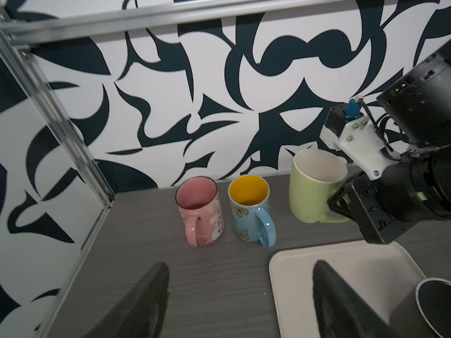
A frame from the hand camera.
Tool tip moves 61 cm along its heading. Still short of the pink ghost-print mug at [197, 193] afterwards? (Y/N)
N
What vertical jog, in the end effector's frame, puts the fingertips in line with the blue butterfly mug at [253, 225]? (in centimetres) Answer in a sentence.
The up/down move of the end effector in its own frame that lines it up with the blue butterfly mug at [253, 225] is 21.0 cm down.
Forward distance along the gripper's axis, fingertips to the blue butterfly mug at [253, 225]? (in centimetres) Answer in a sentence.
The remaining forward travel before the fingers are even with the blue butterfly mug at [253, 225] is 24.8 cm.
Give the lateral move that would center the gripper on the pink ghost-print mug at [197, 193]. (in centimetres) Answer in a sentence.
To line the gripper up with the pink ghost-print mug at [197, 193], it needs to move 8.7 cm left.
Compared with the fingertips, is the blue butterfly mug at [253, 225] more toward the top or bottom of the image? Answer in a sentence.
The blue butterfly mug at [253, 225] is closer to the top edge than the fingertips.
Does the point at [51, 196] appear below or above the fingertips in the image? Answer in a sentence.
The point at [51, 196] appears above the fingertips in the image.
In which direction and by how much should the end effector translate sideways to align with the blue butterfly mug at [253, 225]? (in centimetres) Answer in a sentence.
The lateral offset of the blue butterfly mug at [253, 225] from the gripper fingertips is 3.5 cm right.
